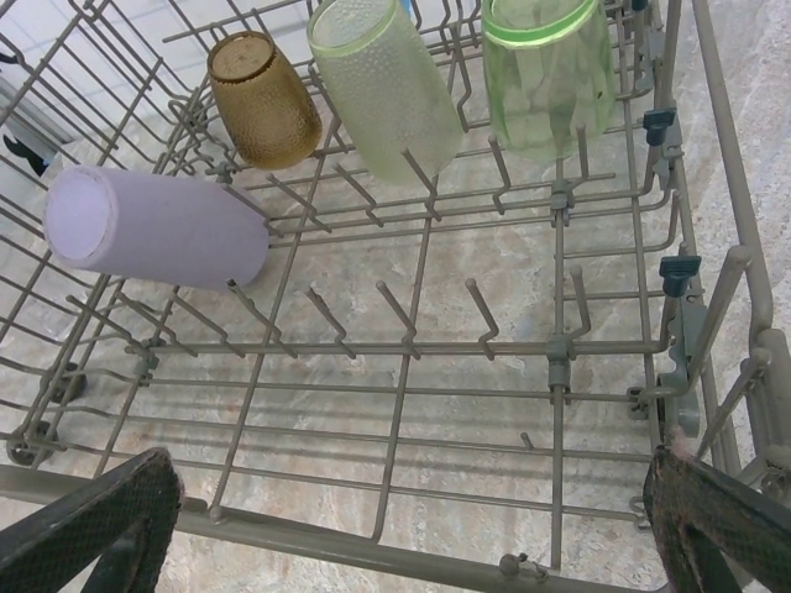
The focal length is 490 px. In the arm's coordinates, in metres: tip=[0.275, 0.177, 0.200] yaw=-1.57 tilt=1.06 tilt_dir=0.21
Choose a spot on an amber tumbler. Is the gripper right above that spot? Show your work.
Amber tumbler: at (265, 105)
Spot straight below the gripper: (541, 554)
Offset right in the picture ≈ -0.133 m
Offset up in the picture ≈ 0.276 m
Picture right, in the arm's axes = (cos(yaw), sin(yaw)) = (cos(-1.57), sin(-1.57)) = (0.001, -1.000)
Picture up, in the arm's axes = (-sin(yaw), cos(yaw)) = (1.000, 0.001)
Move = offset right × picture right + offset up × picture up = -0.133 × (0.001, -1.000) + 0.276 × (1.000, 0.001) = (0.276, 0.133) m
New position = tip + move = (0.275, 0.177) + (0.276, 0.133) = (0.551, 0.310) m
Distance to move = √(0.276² + 0.133²) = 0.306 m
Lined up (within 0.02 m)? 0.306 ≥ 0.02, so no
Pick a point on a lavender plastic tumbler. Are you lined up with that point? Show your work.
Lavender plastic tumbler: at (119, 222)
Spot straight below the gripper: (541, 554)
Offset right in the picture ≈ -0.189 m
Offset up in the picture ≈ 0.159 m
Picture right, in the arm's axes = (cos(yaw), sin(yaw)) = (cos(-1.57), sin(-1.57)) = (0.001, -1.000)
Picture up, in the arm's axes = (-sin(yaw), cos(yaw)) = (1.000, 0.001)
Move = offset right × picture right + offset up × picture up = -0.189 × (0.001, -1.000) + 0.159 × (1.000, 0.001) = (0.159, 0.189) m
New position = tip + move = (0.275, 0.177) + (0.159, 0.189) = (0.434, 0.366) m
Distance to move = √(0.159² + 0.189²) = 0.247 m
Lined up (within 0.02 m)? 0.247 ≥ 0.02, so no
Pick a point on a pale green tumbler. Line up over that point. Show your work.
Pale green tumbler: at (548, 54)
Spot straight below the gripper: (541, 554)
Offset right in the picture ≈ 0.054 m
Offset up in the picture ≈ 0.226 m
Picture right, in the arm's axes = (cos(yaw), sin(yaw)) = (cos(-1.57), sin(-1.57)) = (0.001, -1.000)
Picture up, in the arm's axes = (-sin(yaw), cos(yaw)) = (1.000, 0.001)
Move = offset right × picture right + offset up × picture up = 0.054 × (0.001, -1.000) + 0.226 × (1.000, 0.001) = (0.226, -0.054) m
New position = tip + move = (0.275, 0.177) + (0.226, -0.054) = (0.501, 0.123) m
Distance to move = √(0.226² + (-0.054)²) = 0.232 m
Lined up to begin with (within 0.02 m)? 0.232 ≥ 0.02, so no
